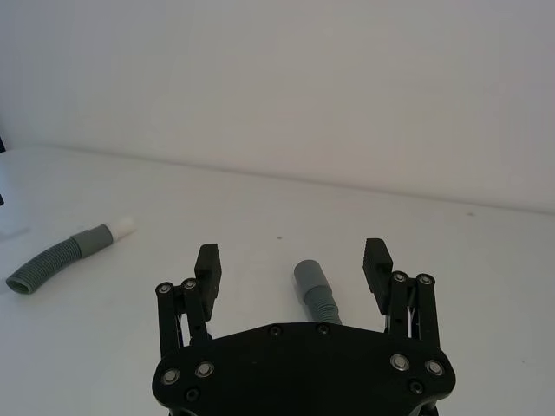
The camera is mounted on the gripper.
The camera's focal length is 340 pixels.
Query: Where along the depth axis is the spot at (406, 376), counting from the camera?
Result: Approx. 10.0 cm
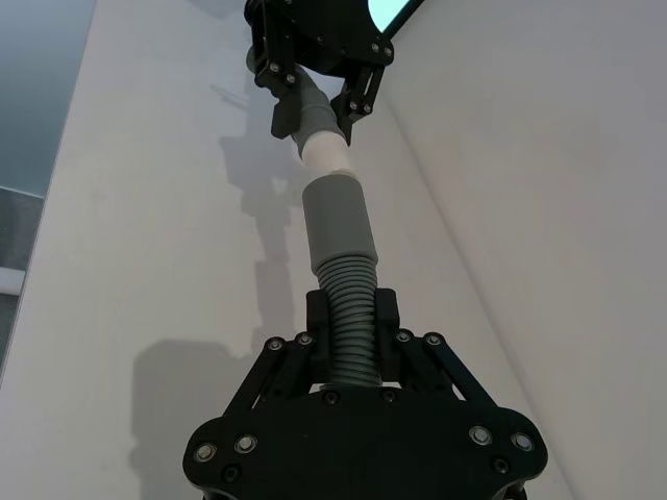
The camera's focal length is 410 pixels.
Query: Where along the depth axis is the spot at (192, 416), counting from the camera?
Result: Approx. 21.8 cm
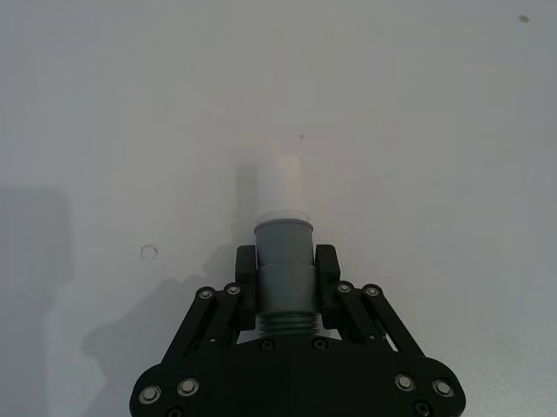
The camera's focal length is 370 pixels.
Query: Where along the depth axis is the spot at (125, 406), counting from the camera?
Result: Approx. 14.4 cm
